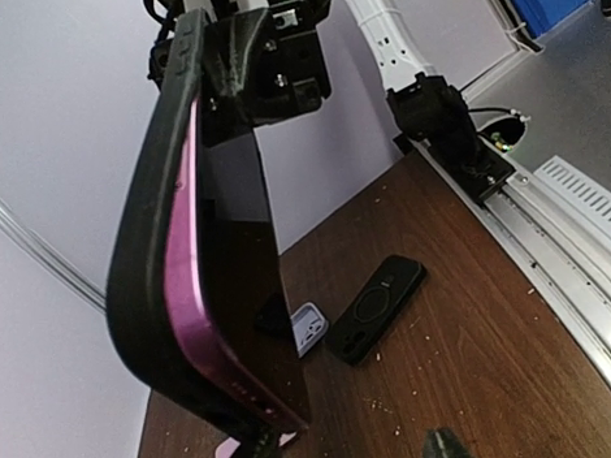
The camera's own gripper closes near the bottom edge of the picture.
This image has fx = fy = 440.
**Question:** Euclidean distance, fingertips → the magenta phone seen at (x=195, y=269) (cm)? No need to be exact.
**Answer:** 6 cm.

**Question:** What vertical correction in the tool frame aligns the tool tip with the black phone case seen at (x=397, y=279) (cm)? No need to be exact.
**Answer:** Down 20 cm.

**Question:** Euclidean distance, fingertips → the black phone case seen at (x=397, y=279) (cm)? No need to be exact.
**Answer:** 44 cm.

